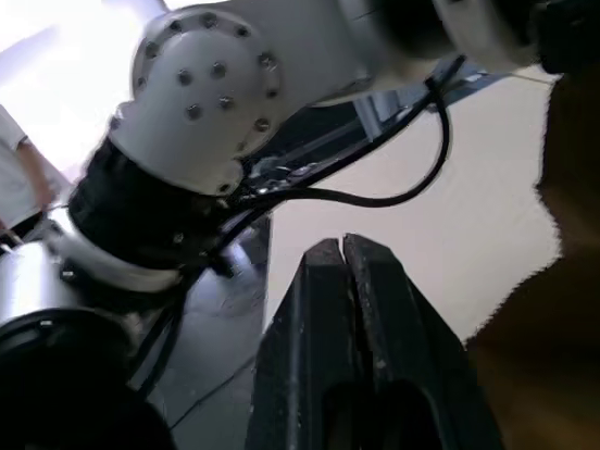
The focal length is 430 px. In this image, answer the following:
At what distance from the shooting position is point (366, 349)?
6.5 centimetres

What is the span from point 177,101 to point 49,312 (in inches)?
4.20

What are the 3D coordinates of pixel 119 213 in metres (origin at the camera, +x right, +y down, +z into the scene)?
(-0.075, -0.005, 0.176)

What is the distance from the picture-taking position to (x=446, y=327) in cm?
6.8

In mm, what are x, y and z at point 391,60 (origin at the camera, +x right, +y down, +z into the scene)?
(34, -61, 157)

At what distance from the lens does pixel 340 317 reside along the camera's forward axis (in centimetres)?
6.6

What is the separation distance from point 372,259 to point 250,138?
0.335 ft

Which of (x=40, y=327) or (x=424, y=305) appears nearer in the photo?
(x=424, y=305)

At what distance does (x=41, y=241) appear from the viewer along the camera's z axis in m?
0.21

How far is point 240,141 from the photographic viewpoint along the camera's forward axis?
165 mm

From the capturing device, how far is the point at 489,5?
0.12 metres

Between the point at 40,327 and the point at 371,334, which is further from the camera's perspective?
the point at 40,327

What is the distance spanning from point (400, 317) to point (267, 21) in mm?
122

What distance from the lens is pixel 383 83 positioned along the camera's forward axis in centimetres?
16.6

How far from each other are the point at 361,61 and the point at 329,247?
0.10m

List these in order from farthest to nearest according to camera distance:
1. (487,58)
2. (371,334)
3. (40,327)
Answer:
(40,327), (487,58), (371,334)

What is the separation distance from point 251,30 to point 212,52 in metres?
0.02

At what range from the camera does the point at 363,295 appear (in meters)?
0.07

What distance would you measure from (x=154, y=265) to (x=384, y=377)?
0.506 feet

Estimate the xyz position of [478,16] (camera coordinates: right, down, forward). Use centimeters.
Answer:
(5.3, -6.1, 12.4)

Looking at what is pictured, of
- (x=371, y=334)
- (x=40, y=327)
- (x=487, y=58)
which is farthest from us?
(x=40, y=327)

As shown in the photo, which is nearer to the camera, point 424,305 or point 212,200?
point 424,305

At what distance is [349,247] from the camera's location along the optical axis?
0.09 meters
